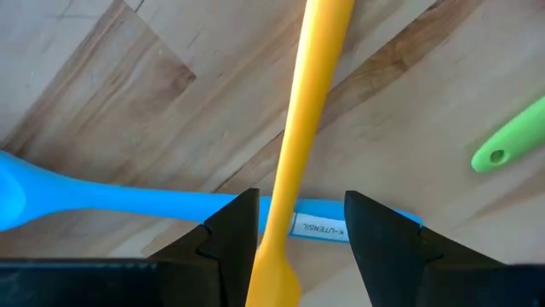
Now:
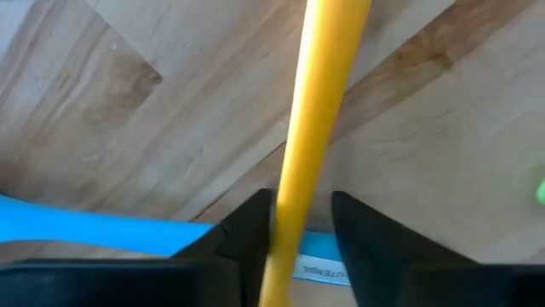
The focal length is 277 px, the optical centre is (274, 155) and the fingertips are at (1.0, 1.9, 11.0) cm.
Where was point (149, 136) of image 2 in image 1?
[181, 122]
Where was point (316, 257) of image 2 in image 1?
[312, 215]
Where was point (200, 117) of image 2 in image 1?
[223, 107]
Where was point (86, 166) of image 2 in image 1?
[127, 147]
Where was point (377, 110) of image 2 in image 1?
[356, 102]
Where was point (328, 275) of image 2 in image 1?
[322, 230]
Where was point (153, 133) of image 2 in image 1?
[185, 120]
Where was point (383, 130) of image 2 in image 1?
[360, 117]
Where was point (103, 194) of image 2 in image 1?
[140, 170]
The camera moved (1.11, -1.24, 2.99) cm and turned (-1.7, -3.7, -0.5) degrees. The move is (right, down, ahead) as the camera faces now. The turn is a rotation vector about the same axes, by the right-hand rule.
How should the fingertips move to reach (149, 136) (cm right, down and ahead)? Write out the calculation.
Match in image 1: (181, 122)
Lens distortion: small
Corrected for the turn = (181, 122) rotated by (1.7, 3.7, 0.5) degrees = (201, 114)
Disparity in x = 201 - 149 = 52 px
Pixels from centre = 201 - 274 = -73 px
Depth = (focal length * move right - pixels from centre * move ahead) / disparity = (277 * 1.11 - (-73) * 2.99) / 52 = (307.47 - (-218.27)) / 52 = 525.74 / 52 = 10.1 cm
Right of the camera = (x - centre x) * depth / focal length = (149 - 274) * 10.1 / 277 = -4.6 cm
Down from the camera = (y - centre y) * depth / focal length = (136 - 155) * 10.1 / 277 = -0.7 cm
From the fingertips = (right, down, depth) - fingertips = (-4.6, -0.7, 10.1) - (1.0, 1.9, 11.0) = (-5.6, -2.6, -0.9) cm
Would the fingertips close on that exact spot? no
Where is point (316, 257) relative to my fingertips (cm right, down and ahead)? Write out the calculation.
Match in image 1: (312, 215)
Lens distortion: small
Corrected for the turn = (312, 215) rotated by (1.7, 3.7, 0.5) degrees = (330, 207)
Disparity in y = 207 - 257 = -50 px
Pixels from centre = 207 - 155 = 52 px
Depth = (focal length * move down - pixels from centre * move ahead) / disparity = (277 * (-1.24) - 52 * 2.99) / (-50) = (-343.48 - 155.48) / (-50) = -498.96 / (-50) = 10.0 cm
Right of the camera = (x - centre x) * depth / focal length = (316 - 274) * 10.0 / 277 = 1.5 cm
Down from the camera = (y - centre y) * depth / focal length = (257 - 155) * 10.0 / 277 = 3.7 cm
From the fingertips = (right, down, depth) - fingertips = (1.5, 3.7, 10.0) - (1.0, 1.9, 11.0) = (0.5, 1.8, -1.0) cm
Would the fingertips close on that exact spot? maybe
